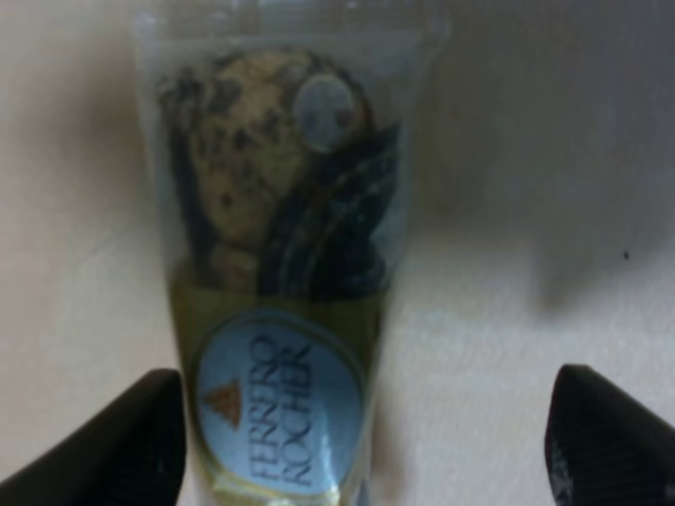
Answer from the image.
Compute the depth of point column 210, row 118 in camera coordinates. Roughly is fine.
11cm.
Is point column 227, row 328 nearer the camera than point column 467, row 489, or is it the reverse?
Point column 227, row 328.
Estimate depth: point column 96, row 27. Roughly is fine.
13cm.
What's the distance from my viewpoint to point column 361, row 267? Roughly is fine.
11cm.
